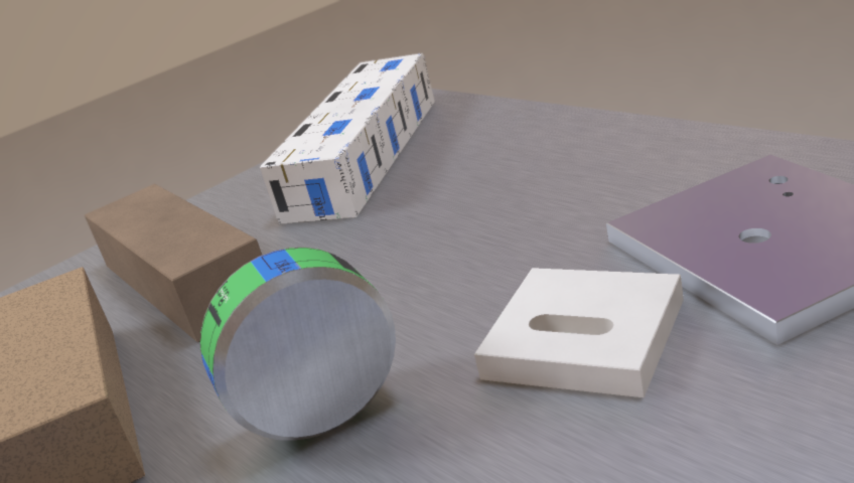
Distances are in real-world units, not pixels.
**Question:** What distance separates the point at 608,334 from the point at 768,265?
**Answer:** 9 cm

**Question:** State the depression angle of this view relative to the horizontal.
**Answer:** 26 deg

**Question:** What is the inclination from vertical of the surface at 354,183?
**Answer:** 0 deg

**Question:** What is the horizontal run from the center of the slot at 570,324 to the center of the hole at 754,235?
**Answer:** 12 cm

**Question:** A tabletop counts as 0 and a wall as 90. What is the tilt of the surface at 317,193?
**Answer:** 90 deg

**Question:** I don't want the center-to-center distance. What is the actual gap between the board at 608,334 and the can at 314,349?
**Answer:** 4 cm

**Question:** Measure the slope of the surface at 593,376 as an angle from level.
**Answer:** 90 deg

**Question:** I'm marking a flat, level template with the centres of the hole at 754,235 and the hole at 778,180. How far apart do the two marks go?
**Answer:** 6 cm

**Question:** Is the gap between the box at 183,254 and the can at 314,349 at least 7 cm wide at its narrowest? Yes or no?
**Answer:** yes

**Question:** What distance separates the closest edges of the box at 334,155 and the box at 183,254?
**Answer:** 5 cm

